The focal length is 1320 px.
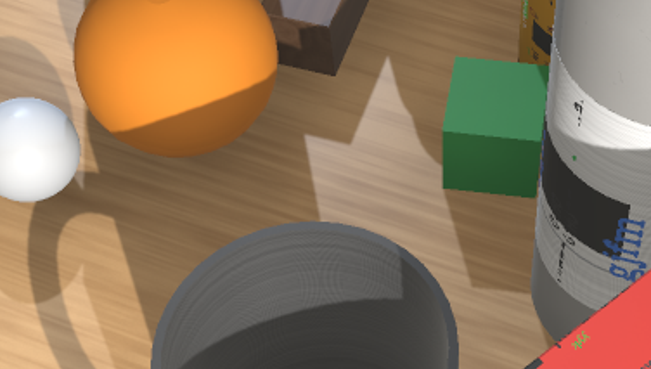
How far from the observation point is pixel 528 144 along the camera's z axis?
0.517 metres

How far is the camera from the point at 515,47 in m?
0.594

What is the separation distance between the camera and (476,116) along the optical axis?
1.717 feet

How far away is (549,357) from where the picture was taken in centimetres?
32.3

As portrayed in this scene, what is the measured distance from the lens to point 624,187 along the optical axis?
0.404m

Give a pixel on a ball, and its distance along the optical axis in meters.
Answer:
[26,149], 0.533 meters

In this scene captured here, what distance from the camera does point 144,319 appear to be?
52.7 cm

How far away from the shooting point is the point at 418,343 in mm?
447
